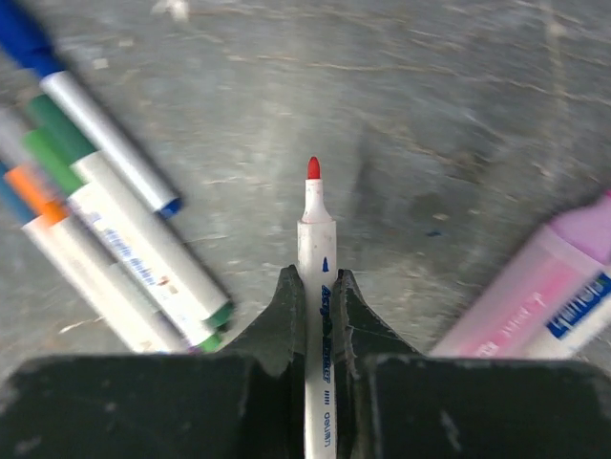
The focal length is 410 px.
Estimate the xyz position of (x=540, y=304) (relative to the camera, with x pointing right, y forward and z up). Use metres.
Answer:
(0.082, 0.139, -0.026)

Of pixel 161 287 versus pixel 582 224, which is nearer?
pixel 582 224

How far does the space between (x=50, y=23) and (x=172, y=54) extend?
55 mm

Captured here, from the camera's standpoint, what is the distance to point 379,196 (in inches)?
6.12

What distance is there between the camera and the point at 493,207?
145 millimetres

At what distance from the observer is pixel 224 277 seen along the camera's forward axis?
0.626 ft

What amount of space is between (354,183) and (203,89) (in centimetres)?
6.8

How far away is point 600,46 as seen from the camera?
0.389 ft

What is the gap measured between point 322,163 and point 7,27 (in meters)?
0.130

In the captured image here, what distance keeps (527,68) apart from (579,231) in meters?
0.055

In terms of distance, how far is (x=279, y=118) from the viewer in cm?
15.6

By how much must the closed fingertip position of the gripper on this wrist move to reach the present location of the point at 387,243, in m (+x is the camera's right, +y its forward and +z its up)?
(0.026, 0.012, 0.012)

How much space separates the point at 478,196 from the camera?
0.145 metres

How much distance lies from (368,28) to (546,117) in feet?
0.214

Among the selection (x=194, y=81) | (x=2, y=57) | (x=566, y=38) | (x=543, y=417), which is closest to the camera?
(x=543, y=417)

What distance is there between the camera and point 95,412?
3.2 cm

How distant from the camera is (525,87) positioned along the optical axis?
12.8 cm

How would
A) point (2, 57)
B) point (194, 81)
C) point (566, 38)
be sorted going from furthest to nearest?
point (2, 57)
point (194, 81)
point (566, 38)

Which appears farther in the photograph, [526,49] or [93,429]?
[526,49]

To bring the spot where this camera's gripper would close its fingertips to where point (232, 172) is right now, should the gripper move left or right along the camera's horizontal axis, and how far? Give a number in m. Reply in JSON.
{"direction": "left", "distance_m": 0.036}

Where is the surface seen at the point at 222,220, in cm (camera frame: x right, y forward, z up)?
(-3.5, 18.0, 0.4)

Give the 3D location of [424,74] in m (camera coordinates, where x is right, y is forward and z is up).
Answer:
(0.040, 0.136, 0.052)

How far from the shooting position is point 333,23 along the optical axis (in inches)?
5.45

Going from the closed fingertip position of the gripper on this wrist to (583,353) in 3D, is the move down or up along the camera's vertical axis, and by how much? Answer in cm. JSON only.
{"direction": "down", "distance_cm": 3.1}

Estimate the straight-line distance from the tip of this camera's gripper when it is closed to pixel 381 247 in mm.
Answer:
29

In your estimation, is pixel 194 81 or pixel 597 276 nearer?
pixel 597 276

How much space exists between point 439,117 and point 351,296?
72 mm
